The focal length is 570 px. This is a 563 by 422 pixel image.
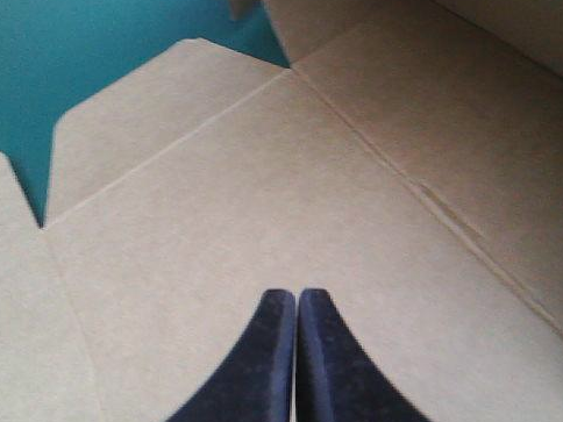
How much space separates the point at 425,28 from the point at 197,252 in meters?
0.196

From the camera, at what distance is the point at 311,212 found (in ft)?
1.007

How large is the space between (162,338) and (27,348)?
0.082 m

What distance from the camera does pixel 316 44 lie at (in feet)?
1.231

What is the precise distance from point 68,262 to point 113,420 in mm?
103

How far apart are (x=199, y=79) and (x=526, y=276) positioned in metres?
0.246

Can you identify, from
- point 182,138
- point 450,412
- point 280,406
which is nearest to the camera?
point 280,406

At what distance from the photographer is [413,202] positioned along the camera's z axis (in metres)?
0.291

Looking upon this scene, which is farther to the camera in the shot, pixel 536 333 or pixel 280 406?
pixel 536 333

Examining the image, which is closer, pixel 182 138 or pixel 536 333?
pixel 536 333

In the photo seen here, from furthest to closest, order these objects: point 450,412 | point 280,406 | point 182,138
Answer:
point 182,138, point 450,412, point 280,406

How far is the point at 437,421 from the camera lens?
23.8 cm

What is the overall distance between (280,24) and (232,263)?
0.160 meters

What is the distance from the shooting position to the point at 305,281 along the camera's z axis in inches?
11.26

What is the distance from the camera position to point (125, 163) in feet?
1.219

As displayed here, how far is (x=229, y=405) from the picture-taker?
7.8cm

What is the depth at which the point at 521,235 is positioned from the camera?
0.873 feet

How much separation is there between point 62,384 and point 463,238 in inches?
8.33

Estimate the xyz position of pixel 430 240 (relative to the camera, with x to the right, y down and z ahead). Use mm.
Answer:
(72, 14, 278)

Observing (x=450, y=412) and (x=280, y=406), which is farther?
(x=450, y=412)

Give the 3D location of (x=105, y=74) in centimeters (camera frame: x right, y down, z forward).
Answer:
(-13.9, -10.7, 45.1)

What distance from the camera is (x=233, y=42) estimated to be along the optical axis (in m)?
0.420

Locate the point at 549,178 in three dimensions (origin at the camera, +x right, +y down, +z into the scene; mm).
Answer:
(129, -16, 276)
